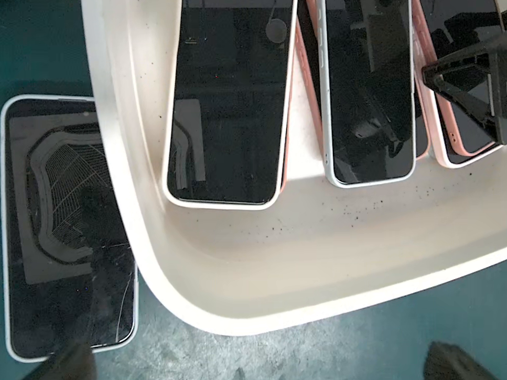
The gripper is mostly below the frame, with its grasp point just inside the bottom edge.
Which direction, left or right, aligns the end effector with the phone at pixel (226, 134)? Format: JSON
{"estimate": "left"}
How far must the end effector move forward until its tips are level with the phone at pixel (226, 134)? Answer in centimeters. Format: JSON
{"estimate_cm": 13.6}
